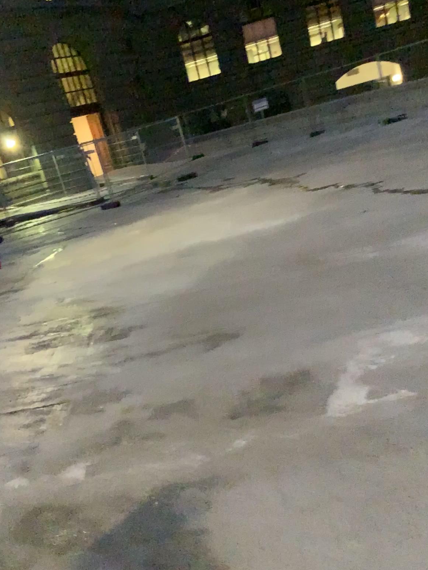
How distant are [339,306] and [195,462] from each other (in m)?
2.03

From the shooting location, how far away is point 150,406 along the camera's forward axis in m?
3.61

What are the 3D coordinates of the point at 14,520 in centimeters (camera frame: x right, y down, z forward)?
(-95, 112, 275)

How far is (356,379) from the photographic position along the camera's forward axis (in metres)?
3.30

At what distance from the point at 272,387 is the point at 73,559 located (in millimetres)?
1522

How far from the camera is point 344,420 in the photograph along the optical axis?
290cm

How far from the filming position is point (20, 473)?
3187 mm

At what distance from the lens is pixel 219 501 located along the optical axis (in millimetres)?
2514

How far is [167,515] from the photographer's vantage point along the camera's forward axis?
251 cm

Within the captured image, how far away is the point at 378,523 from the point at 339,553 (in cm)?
20

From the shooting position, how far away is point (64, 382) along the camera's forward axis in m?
4.38

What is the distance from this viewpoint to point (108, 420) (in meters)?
3.56

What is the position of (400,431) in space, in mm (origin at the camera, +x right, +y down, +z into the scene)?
(848, 669, 2692)

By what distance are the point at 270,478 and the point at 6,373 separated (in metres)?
3.02

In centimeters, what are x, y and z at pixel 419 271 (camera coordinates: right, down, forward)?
(164, -11, 477)

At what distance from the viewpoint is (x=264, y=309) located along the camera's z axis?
4.84m
